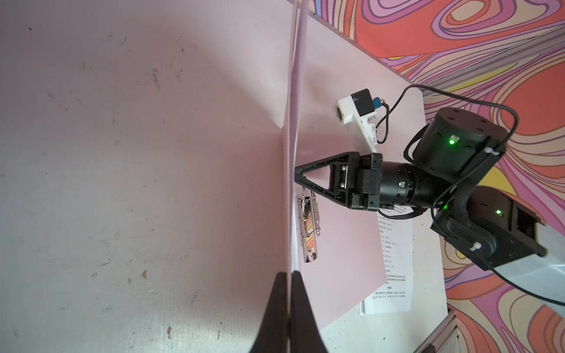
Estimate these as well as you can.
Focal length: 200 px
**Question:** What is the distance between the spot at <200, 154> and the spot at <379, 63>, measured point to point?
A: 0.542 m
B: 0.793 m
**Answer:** A

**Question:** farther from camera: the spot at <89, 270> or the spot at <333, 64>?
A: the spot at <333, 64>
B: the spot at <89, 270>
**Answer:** A

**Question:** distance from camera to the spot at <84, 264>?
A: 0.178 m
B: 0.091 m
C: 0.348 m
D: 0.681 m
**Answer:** A

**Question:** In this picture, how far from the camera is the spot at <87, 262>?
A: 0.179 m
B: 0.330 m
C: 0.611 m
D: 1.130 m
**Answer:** A

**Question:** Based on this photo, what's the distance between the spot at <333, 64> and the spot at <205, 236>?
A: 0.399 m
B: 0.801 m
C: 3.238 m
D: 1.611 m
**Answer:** A

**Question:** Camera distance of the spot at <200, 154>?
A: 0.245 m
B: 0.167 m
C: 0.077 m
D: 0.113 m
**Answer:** A

